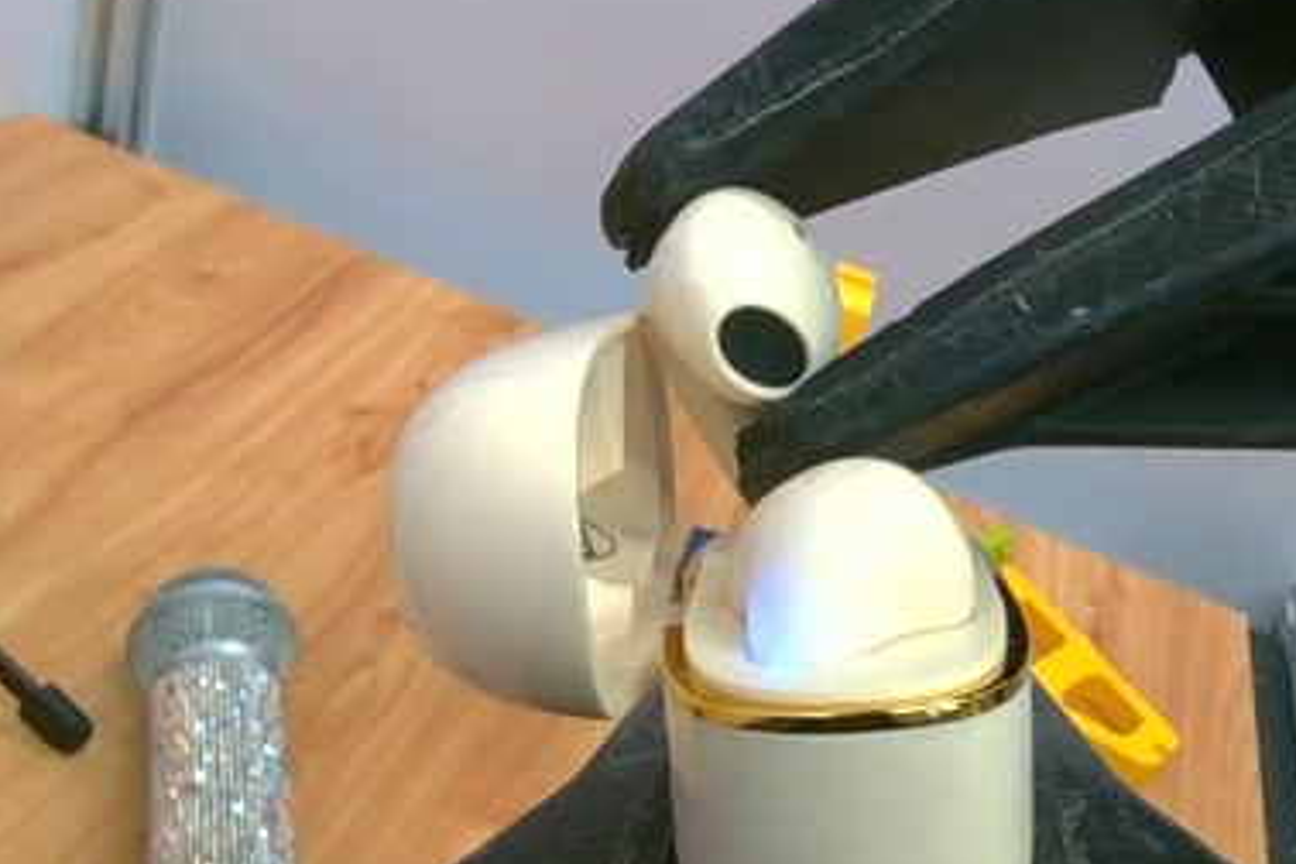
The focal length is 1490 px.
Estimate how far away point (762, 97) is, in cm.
10.8
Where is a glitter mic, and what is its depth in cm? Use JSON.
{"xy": [210, 642], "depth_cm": 46.0}
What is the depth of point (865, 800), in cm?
7.9
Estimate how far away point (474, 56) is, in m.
0.793
